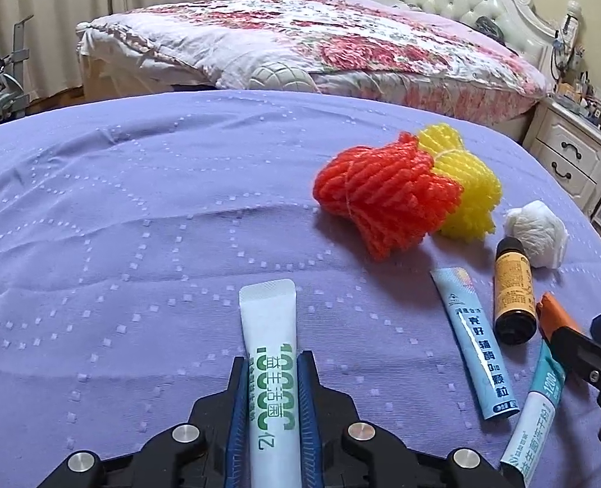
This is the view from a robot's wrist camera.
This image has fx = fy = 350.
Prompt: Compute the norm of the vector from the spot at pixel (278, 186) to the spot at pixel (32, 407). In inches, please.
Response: 7.3 inches

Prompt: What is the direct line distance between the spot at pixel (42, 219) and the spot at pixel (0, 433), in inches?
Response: 5.5 inches

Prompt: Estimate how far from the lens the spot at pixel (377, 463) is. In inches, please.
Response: 2.5 inches

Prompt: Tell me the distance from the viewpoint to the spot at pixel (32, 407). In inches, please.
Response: 3.8 inches

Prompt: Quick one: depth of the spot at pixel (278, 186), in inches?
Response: 8.6 inches

